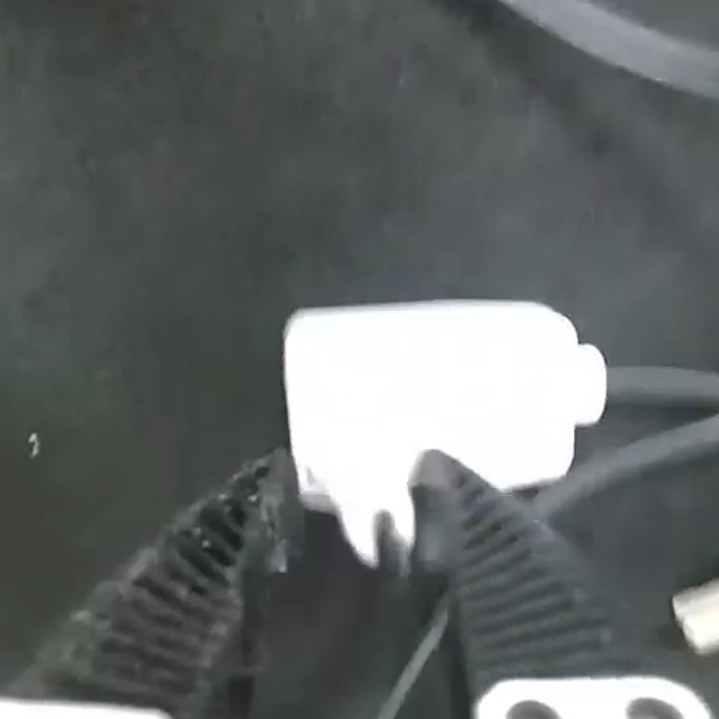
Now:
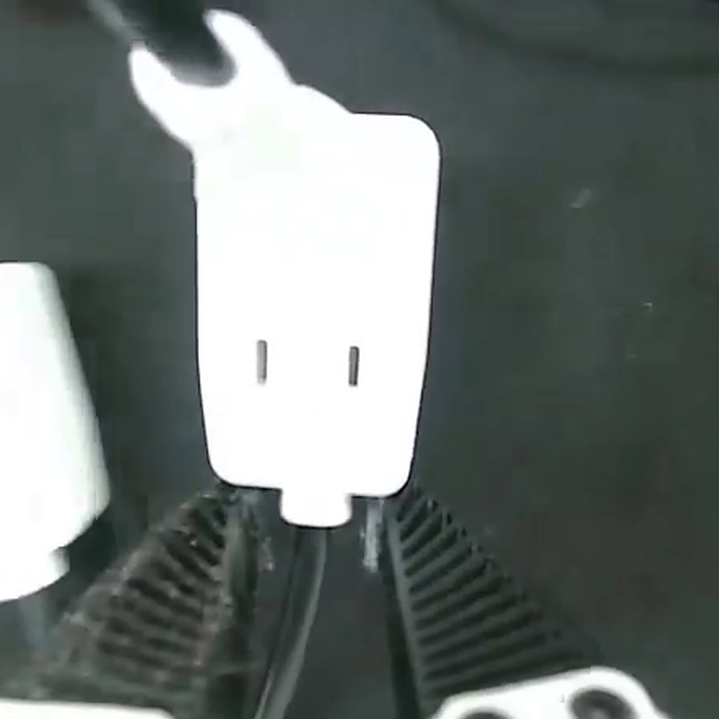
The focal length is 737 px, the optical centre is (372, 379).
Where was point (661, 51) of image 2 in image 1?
out of view
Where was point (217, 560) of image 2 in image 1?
on the gripper
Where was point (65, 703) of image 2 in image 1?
on the gripper
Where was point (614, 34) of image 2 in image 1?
out of view
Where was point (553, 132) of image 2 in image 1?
out of view
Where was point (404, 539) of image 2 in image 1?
on the gripper
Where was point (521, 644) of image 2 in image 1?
on the gripper
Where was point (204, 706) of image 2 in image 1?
on the gripper
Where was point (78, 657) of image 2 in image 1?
on the gripper
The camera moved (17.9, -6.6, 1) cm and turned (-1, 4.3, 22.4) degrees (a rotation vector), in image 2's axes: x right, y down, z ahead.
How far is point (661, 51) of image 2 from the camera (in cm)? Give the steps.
Same point in image 1: out of view, so can't triangulate
Depth by eye ≈ 16.6 cm
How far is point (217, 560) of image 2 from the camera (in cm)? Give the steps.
Same point in image 1: it moves with the camera, so can't triangulate
Depth by eye ≈ 10.3 cm
